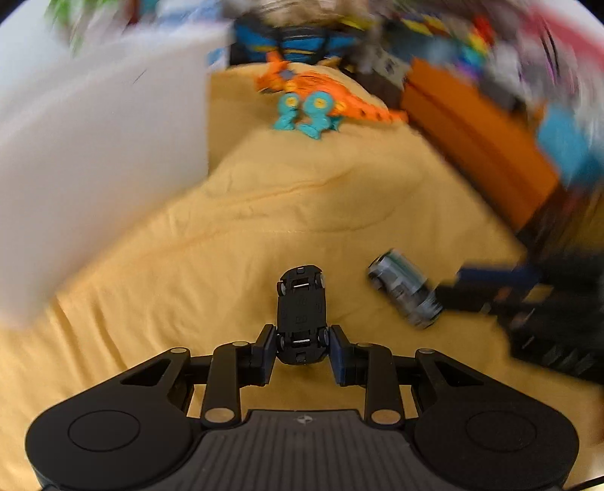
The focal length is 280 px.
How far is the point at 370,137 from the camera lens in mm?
310

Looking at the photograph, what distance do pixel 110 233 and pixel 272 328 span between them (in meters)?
0.138

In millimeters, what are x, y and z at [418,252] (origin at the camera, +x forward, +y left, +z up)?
(215, -94, 14)

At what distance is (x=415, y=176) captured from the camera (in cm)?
25.5

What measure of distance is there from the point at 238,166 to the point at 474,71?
424mm

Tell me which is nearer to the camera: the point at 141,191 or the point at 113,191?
the point at 113,191

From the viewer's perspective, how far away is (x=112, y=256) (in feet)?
0.585

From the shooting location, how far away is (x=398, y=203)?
241 mm

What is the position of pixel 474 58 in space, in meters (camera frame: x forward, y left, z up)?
(0.301, -0.286, 0.353)

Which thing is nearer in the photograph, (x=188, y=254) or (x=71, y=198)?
(x=71, y=198)

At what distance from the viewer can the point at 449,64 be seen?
1.216 feet

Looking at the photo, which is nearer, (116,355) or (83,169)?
(83,169)

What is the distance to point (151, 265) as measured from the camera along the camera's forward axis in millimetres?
183

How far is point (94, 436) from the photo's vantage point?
0.043 meters

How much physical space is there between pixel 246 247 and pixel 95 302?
12.1 cm

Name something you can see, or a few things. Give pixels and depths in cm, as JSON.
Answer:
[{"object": "black toy car", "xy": [300, 302], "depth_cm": 15.2}]

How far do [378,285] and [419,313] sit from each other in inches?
1.39

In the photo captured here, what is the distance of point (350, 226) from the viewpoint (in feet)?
0.734
